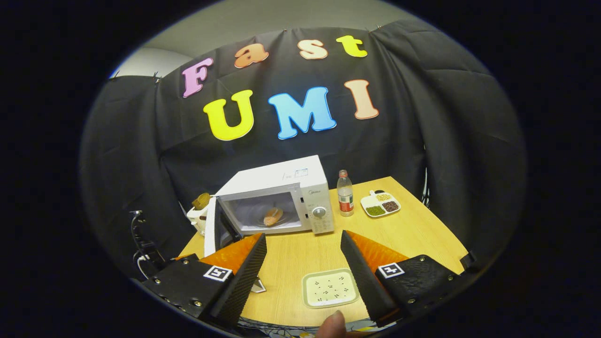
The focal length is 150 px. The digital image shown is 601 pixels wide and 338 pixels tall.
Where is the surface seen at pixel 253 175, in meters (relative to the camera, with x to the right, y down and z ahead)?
(-0.204, 0.014, 0.619)

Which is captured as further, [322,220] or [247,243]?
[322,220]

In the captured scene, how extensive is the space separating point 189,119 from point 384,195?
47.91 inches

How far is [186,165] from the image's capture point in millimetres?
791

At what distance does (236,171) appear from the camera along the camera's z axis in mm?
846

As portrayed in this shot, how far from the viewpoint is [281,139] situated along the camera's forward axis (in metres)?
0.797

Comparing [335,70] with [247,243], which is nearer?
[247,243]

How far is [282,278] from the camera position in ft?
1.137

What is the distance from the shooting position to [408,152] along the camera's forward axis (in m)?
0.783

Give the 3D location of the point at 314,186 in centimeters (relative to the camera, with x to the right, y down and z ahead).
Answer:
(4.0, 4.6, 42.7)

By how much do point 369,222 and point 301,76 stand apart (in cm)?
89.0

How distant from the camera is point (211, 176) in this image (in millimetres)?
842

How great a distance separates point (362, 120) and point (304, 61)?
0.531m

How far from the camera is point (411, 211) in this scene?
481 millimetres

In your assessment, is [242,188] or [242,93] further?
[242,93]

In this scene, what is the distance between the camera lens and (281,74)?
67.8 cm

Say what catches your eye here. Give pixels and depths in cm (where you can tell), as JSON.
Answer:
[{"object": "microwave oven", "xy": [277, 188], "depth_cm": 46.4}, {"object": "cream tray", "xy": [330, 287]}, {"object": "bottle", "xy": [345, 193], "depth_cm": 53.4}, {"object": "counter", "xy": [413, 234], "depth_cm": 37.3}]

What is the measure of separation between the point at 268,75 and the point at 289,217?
856 millimetres
